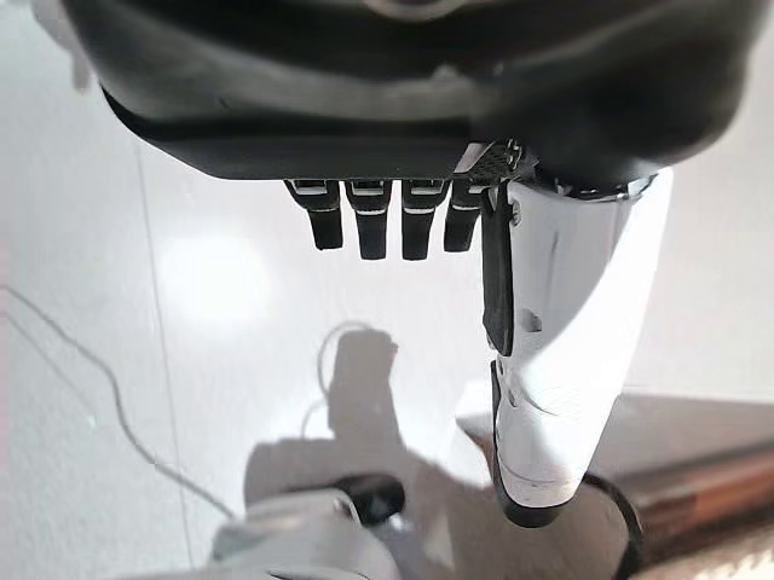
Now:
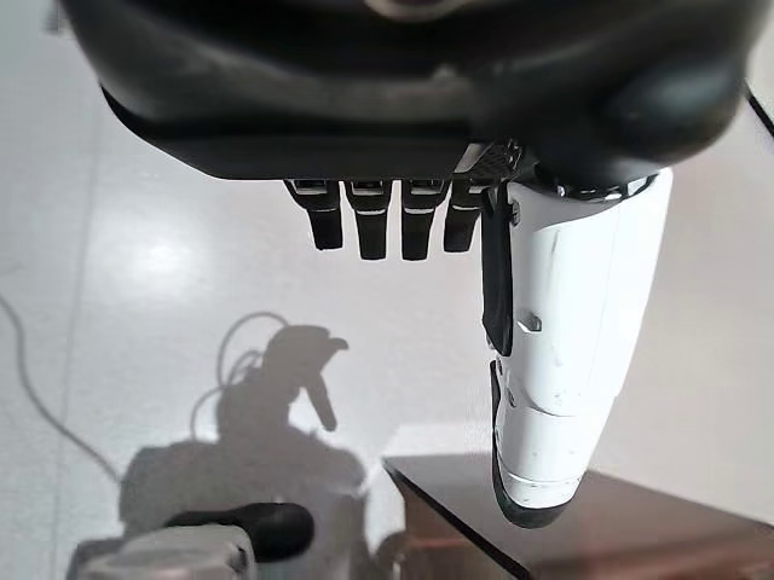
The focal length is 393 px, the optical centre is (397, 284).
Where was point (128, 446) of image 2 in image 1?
[247, 451]
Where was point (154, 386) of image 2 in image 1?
[258, 396]
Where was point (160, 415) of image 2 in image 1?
[267, 420]
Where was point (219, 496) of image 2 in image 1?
[329, 486]
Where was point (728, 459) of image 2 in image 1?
out of view
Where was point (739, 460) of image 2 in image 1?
out of view
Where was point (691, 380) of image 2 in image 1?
out of view
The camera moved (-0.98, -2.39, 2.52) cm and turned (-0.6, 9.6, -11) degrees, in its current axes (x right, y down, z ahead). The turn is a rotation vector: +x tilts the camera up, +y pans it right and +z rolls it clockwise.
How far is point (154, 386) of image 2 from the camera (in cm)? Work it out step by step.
Same point in image 1: (258, 396)
Lens distortion: small
With the camera's turn undone = (258, 396) rotated by (0.6, -9.6, 11) degrees = (159, 363)
Disparity in y = 363 − 386 = -23 px
Pixels from centre = 363 − 284 = 79 px
Depth = (focal length × move down − pixels from centre × move ahead) / disparity = (393 × (-2.39) − 79 × 2.52) / (-23) = (-939.27 − 199.08) / (-23) = -1138.35 / (-23) = 49.5 cm
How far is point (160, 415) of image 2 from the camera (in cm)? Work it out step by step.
Same point in image 1: (267, 420)
Lens distortion: small
With the camera's turn undone = (267, 420) rotated by (0.6, -9.6, 11) degrees = (164, 390)
Disparity in y = 390 − 415 = -25 px
Pixels from centre = 390 − 284 = 106 px
Depth = (focal length × move down − pixels from centre × move ahead) / disparity = (393 × (-2.39) − 106 × 2.52) / (-25) = (-939.27 − 267.12) / (-25) = -1206.39 / (-25) = 48.3 cm
